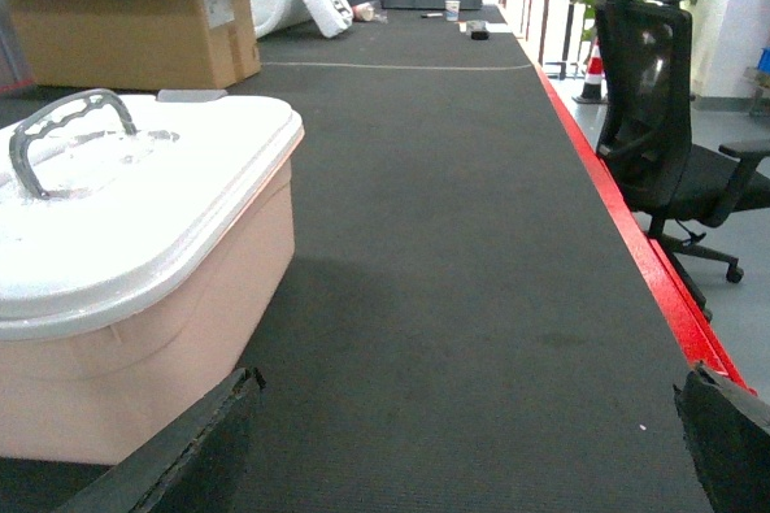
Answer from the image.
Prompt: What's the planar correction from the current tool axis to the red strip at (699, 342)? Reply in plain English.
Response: Aligning the claw with the red strip at (699, 342) in the gripper frame takes 0.229 meters right and 0.212 meters down.

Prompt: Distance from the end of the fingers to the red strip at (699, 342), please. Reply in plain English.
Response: Straight-line range from the fingertips to the red strip at (699, 342): 0.421 meters.

